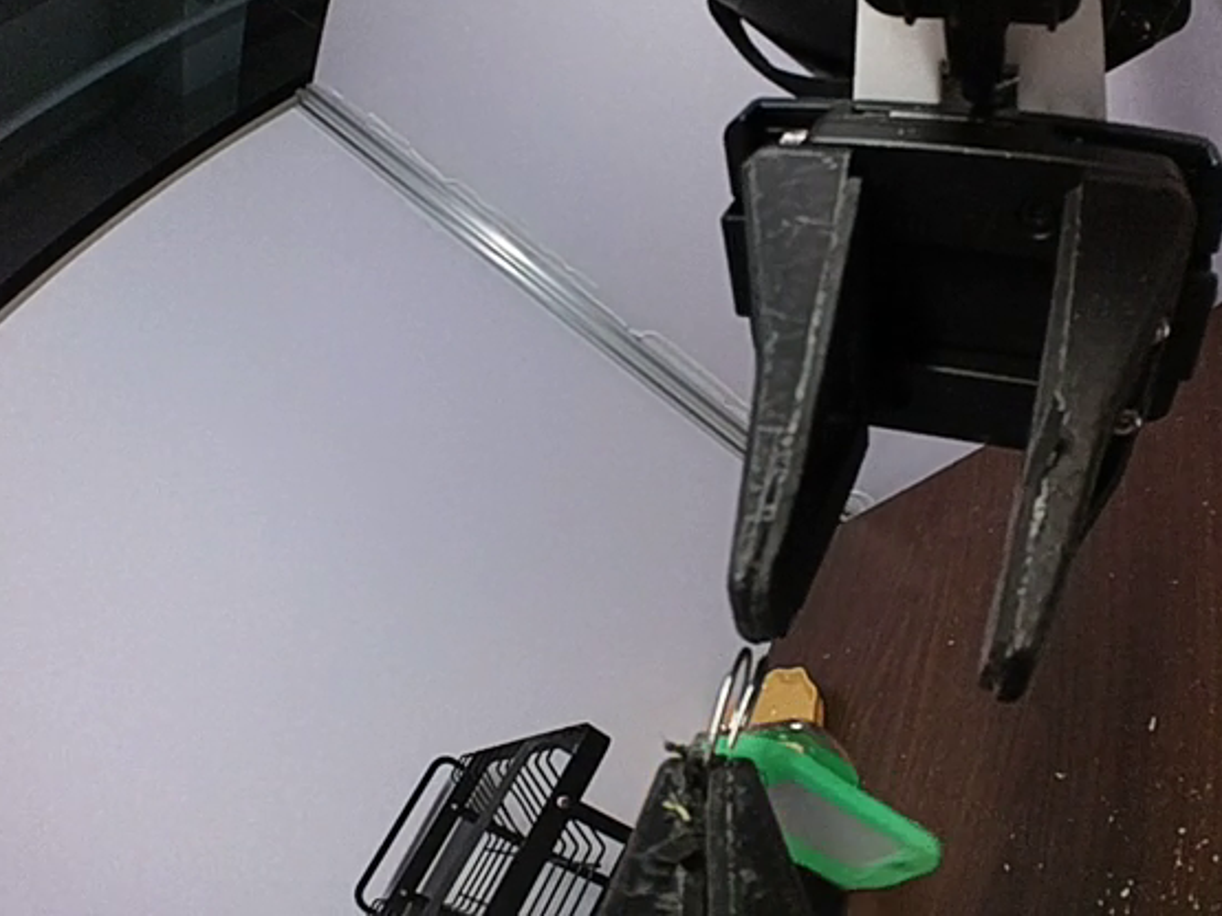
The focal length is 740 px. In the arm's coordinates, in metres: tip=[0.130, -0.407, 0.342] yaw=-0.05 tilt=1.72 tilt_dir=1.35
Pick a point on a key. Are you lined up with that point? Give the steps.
Key: pixel (846, 835)
Going straight down, the gripper lands at: (843, 865)
Gap right in the picture ≈ 0.003 m
Gap up in the picture ≈ 0.005 m
Picture right, in the arm's axes = (cos(yaw), sin(yaw)) = (cos(-0.05), sin(-0.05)) = (0.999, -0.050)
Picture up, in the arm's axes = (-sin(yaw), cos(yaw)) = (0.050, 0.999)
Move = gap right × picture right + gap up × picture up = 0.003 × (0.999, -0.050) + 0.005 × (0.050, 0.999) = (0.003, 0.005) m
Goal = tip + move = (0.130, -0.407) + (0.003, 0.005) = (0.133, -0.402) m
Distance to move = √(0.003² + 0.005²) = 0.006 m
Lined up (within 0.02 m)? 0.006 < 0.02, so yes
